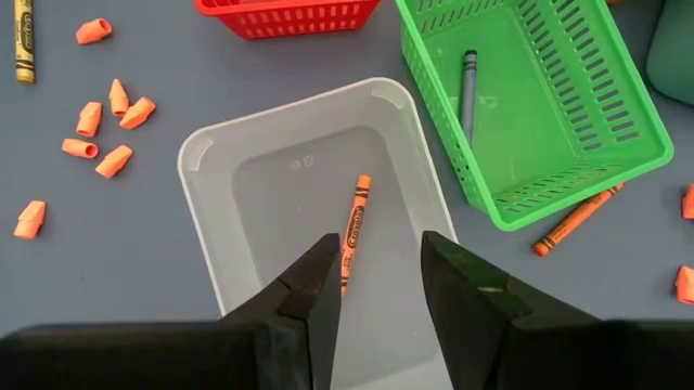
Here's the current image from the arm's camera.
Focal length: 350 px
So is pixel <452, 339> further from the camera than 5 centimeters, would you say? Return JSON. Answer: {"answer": true}
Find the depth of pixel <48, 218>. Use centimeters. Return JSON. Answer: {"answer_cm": 23.5}
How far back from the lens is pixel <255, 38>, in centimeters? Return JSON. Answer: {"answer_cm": 24.8}
